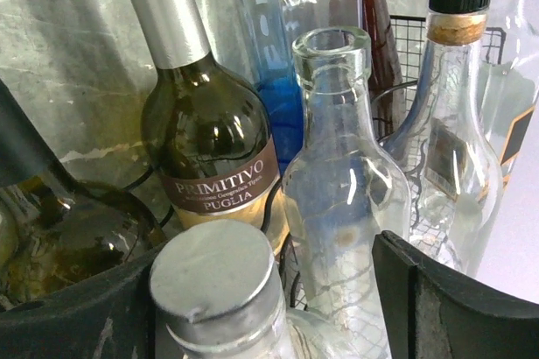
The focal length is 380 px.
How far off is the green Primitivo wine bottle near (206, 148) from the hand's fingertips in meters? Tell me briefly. It measures 0.076 m.
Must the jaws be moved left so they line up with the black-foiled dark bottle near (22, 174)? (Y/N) Y
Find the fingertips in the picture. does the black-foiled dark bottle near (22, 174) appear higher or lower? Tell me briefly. In the picture, the black-foiled dark bottle near (22, 174) appears higher than the fingertips.
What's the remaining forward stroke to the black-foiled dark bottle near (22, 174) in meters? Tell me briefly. About 0.017 m, forward only.
